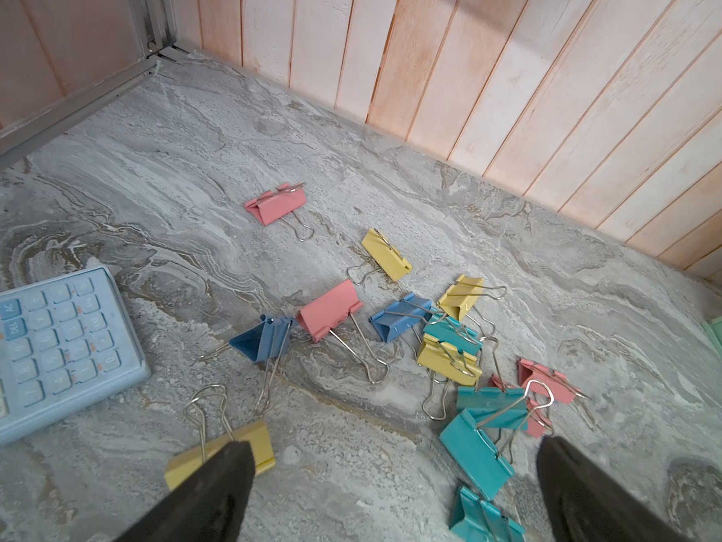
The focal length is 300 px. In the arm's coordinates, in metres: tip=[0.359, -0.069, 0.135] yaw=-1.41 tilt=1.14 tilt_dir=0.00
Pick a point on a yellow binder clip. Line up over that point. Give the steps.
Yellow binder clip: at (382, 251)
Where the gripper would land: (330, 485)
Error right in the image ~ 0.026 m
Error up in the image ~ 0.174 m
Image right, in the arm's axes = (cos(yaw), sin(yaw)) = (cos(-1.41), sin(-1.41)) = (0.160, -0.987)
Image up, in the arm's axes = (-sin(yaw), cos(yaw)) = (0.987, 0.160)
Move = error right * image right + error up * image up = 0.026 * (0.160, -0.987) + 0.174 * (0.987, 0.160) = (0.176, 0.002) m
Goal = tip + move = (0.359, -0.069) + (0.176, 0.002) = (0.535, -0.067) m
Length of the move = sqrt(0.176**2 + 0.002**2) = 0.176 m
Lined up to begin with (within 0.02 m)? 0.176 >= 0.02, so no
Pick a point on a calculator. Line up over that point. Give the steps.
Calculator: at (55, 348)
Where the gripper would land: (330, 485)
Error right in the image ~ -0.160 m
Error up in the image ~ 0.054 m
Image right, in the arm's axes = (cos(yaw), sin(yaw)) = (cos(-1.41), sin(-1.41)) = (0.160, -0.987)
Image up, in the arm's axes = (-sin(yaw), cos(yaw)) = (0.987, 0.160)
Move = error right * image right + error up * image up = -0.160 * (0.160, -0.987) + 0.054 * (0.987, 0.160) = (0.028, 0.167) m
Goal = tip + move = (0.359, -0.069) + (0.028, 0.167) = (0.387, 0.098) m
Length of the move = sqrt(0.028**2 + 0.167**2) = 0.169 m
Lined up to begin with (within 0.02 m)? 0.169 >= 0.02, so no
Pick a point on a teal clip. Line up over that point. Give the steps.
Teal clip: at (479, 524)
Where the gripper would land: (330, 485)
Error right in the image ~ 0.092 m
Error up in the image ~ -0.019 m
Image right, in the arm's axes = (cos(yaw), sin(yaw)) = (cos(-1.41), sin(-1.41)) = (0.160, -0.987)
Image up, in the arm's axes = (-sin(yaw), cos(yaw)) = (0.987, 0.160)
Move = error right * image right + error up * image up = 0.092 * (0.160, -0.987) + (-0.019) * (0.987, 0.160) = (-0.004, -0.094) m
Goal = tip + move = (0.359, -0.069) + (-0.004, -0.094) = (0.355, -0.163) m
Length of the move = sqrt((-0.004)**2 + (-0.094)**2) = 0.094 m
Lined up to begin with (within 0.02 m)? 0.094 >= 0.02, so no
